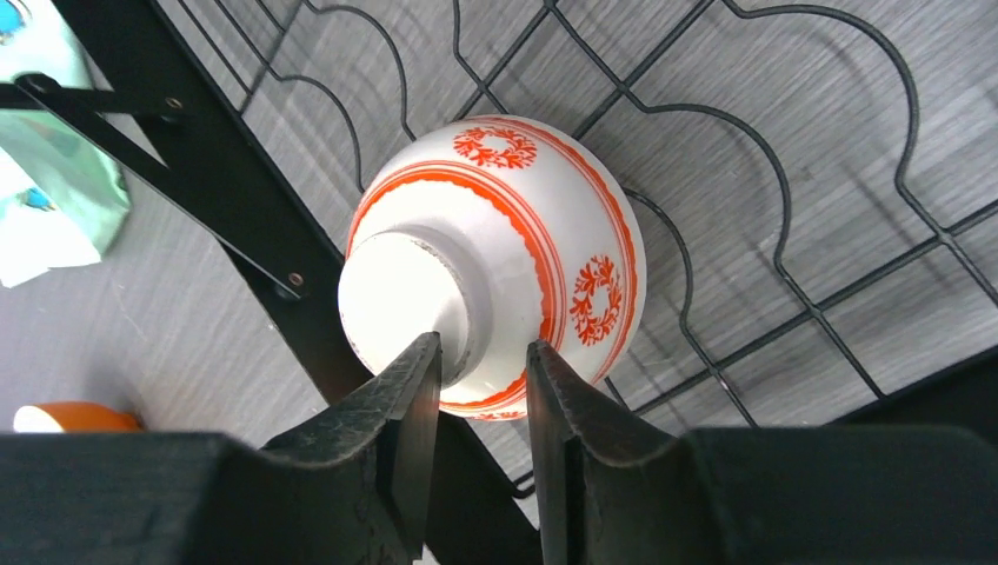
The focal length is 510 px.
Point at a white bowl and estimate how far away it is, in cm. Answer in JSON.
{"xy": [497, 246], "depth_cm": 13.2}
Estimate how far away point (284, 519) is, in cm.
4.3
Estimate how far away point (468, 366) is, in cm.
13.3
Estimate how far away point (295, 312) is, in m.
0.197
